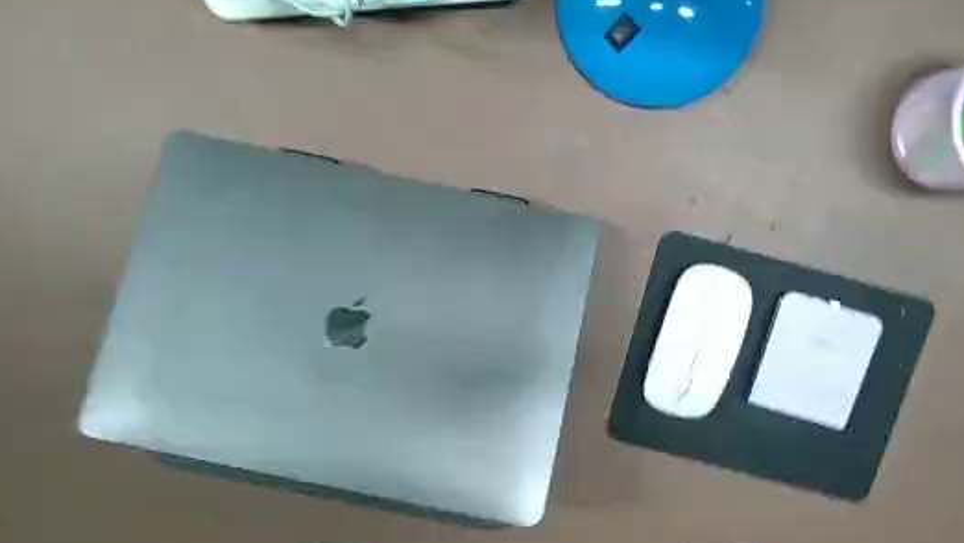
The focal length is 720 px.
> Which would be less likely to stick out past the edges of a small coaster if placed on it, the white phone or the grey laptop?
The white phone.
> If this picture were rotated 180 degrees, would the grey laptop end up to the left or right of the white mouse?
Right.
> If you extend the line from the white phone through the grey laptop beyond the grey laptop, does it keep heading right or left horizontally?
Left.
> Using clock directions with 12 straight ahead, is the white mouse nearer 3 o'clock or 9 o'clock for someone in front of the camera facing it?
9 o'clock.
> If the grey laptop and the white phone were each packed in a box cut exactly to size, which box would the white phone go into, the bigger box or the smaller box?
The smaller box.
